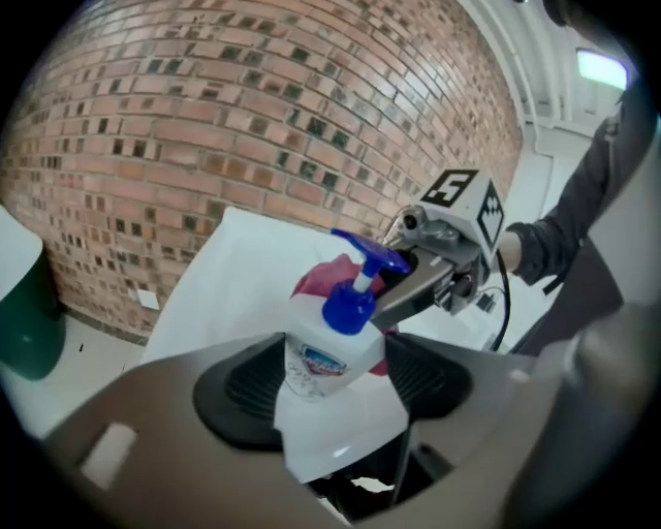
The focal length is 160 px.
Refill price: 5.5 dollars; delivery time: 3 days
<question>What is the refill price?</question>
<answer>5.5 dollars</answer>
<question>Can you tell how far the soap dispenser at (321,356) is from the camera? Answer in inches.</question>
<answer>3.7 in</answer>
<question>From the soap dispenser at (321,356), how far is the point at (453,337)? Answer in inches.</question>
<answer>20.7 in</answer>
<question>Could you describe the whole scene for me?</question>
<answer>A gripper with black ribbed fingers holds a white pump bottle with a blue top over a white table. Behind it is another metallic device carrying a cube with black-and-white markers, with a person's dark-sleeved arm next to it. A brick wall fills much of the background, and a dark green bin-like container stands on the left.</answer>
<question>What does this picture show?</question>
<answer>It shows a gripper holding a white bottle with a blue pump top in front of a brick wall.</answer>
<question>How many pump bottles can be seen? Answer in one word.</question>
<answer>One</answer>
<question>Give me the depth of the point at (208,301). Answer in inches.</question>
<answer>7.0 in</answer>
